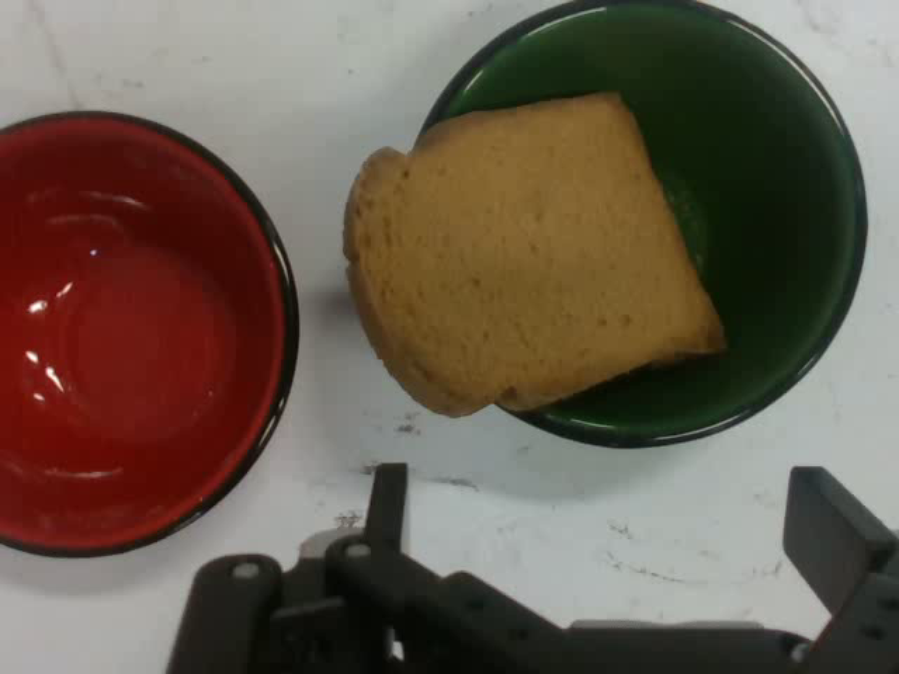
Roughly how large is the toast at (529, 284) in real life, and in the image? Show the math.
Actual span ≈ 9.8 cm
Edges: (475, 113), (565, 398)
Span in the image = √((565 − 475)² + (398 − 113)²) = 299 px
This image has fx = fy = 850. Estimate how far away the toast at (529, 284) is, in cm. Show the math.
Depth = focal length × actual span / span in the image = 850 × 9.8 / 299 = 27.9 cm
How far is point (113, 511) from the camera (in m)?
0.312
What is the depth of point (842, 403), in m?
0.339
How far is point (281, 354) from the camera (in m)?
0.296
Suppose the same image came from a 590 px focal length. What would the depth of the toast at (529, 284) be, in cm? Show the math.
Depth = focal length × actual span / span in the image = 590 × 9.8 / 299 = 19.3 cm
